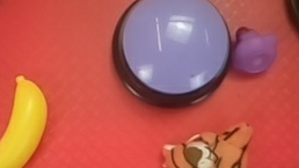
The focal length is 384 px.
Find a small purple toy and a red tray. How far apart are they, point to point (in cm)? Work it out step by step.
Small purple toy: at (255, 50), depth ~ 27.0 cm
Red tray: at (69, 93), depth ~ 28.8 cm
Offset in the image plane ~ 13.9 cm
Depth offset = 28.8 - 27.0 = 1.8 cm
Straight-line distance = sqrt(offset in the image plane**2 + depth offset**2) = sqrt(13.9**2 + 1.8**2) = 14.0 cm
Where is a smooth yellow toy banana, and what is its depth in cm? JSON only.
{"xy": [9, 136], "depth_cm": 26.2}
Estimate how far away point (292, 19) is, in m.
0.294
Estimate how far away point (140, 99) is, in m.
0.283
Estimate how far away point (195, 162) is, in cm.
26.0
